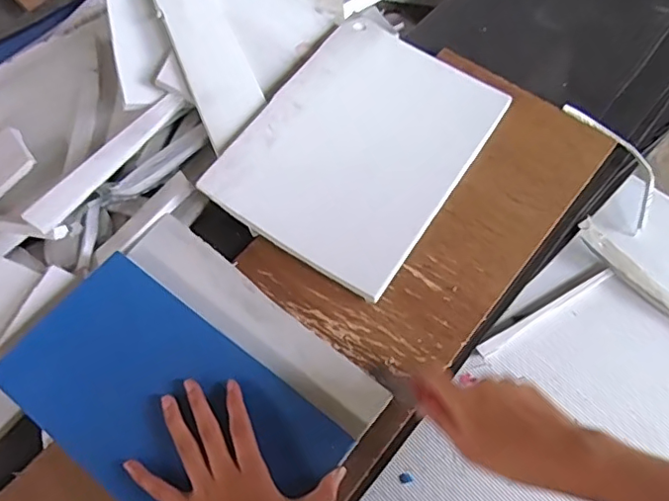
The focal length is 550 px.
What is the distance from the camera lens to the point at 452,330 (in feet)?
1.651

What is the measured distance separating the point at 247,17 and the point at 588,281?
47.0 centimetres

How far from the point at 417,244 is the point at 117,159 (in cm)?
30.8

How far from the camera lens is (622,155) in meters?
0.601

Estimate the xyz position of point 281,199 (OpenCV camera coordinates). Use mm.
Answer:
(-52, -50, 542)

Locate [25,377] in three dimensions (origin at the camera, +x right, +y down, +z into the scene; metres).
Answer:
(-0.264, 0.109, 0.474)

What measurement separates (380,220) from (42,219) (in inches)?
12.44

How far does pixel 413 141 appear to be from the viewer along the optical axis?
0.581m

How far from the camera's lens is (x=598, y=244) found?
58.5 centimetres

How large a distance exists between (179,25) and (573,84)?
0.442m

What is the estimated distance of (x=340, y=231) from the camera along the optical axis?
0.540 meters

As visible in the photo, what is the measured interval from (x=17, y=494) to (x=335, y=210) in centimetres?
37.2

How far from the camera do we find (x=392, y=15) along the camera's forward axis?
753mm

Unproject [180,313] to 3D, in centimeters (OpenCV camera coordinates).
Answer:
(-14.0, 5.8, 50.2)

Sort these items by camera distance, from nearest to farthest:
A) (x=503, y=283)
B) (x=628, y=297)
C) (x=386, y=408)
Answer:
(x=386, y=408), (x=503, y=283), (x=628, y=297)

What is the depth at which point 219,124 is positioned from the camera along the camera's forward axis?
22.24 inches

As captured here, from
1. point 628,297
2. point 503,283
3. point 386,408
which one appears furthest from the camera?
point 628,297

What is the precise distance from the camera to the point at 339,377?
476 millimetres

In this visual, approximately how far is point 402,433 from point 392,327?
0.309 ft

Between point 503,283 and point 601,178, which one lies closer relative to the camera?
point 503,283

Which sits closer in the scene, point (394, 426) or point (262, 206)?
point (394, 426)

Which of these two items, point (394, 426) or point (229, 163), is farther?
point (229, 163)

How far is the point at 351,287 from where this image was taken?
0.518 meters
